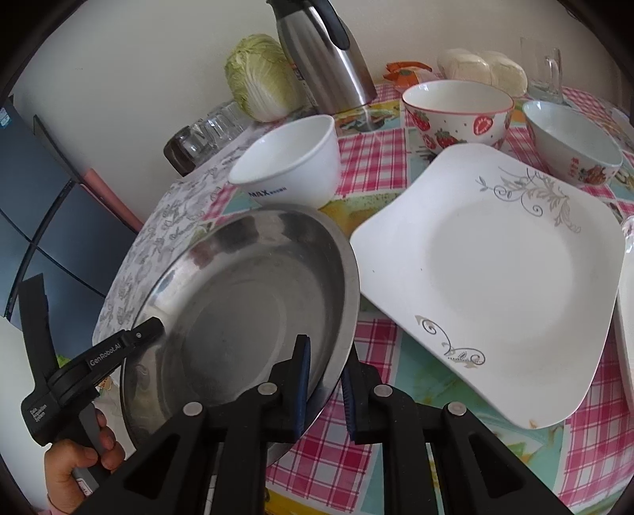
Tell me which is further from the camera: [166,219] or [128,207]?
[128,207]

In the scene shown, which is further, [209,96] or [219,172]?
[209,96]

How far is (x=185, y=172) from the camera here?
1.565 ft

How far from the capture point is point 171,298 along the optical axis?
0.22 meters

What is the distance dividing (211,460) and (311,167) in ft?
0.65

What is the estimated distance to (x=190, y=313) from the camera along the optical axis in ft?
0.71

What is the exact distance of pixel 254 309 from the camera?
0.19 metres

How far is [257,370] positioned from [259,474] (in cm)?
11.5

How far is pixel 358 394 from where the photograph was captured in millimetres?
79

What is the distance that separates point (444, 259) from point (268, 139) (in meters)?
0.23

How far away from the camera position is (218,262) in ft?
0.75

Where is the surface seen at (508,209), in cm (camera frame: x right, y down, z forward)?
(14.1, -5.3, 13.7)

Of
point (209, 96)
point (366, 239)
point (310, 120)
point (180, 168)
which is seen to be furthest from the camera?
point (209, 96)

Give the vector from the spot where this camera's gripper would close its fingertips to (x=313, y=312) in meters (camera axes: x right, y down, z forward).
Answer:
(-0.006, -0.015, 0.031)

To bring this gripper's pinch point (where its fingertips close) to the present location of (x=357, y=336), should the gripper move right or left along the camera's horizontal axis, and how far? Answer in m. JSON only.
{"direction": "right", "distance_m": 0.022}

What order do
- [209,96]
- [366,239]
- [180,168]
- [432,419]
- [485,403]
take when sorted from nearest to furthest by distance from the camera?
[432,419], [485,403], [366,239], [180,168], [209,96]

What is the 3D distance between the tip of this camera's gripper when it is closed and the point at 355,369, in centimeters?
3.9

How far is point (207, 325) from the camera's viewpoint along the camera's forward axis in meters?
0.20

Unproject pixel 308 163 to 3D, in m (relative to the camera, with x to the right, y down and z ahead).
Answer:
(-0.011, -0.093, 0.179)

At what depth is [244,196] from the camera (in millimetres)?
310

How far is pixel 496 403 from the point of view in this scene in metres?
0.07

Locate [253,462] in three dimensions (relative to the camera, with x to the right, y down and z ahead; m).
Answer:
(-0.017, 0.046, 0.046)

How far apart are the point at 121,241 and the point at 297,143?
1.35 metres

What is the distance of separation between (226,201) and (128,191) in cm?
120.1

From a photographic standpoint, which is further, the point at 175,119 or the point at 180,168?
the point at 175,119

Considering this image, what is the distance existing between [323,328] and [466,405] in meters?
0.10

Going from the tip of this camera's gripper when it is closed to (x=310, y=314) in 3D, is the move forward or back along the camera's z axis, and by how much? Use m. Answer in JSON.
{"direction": "forward", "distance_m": 0.031}
